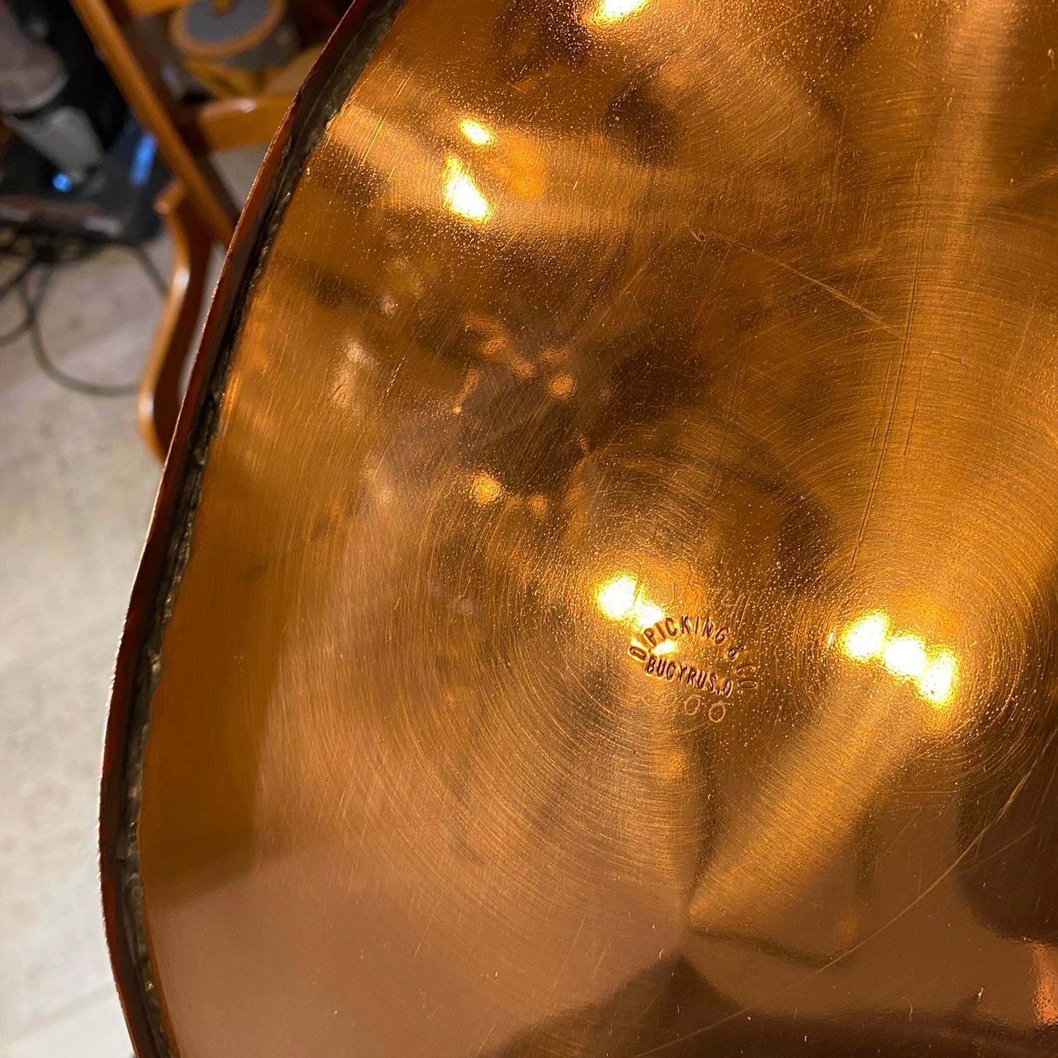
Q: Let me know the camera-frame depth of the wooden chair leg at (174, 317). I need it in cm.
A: 172.0
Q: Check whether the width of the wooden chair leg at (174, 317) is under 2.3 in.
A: Yes
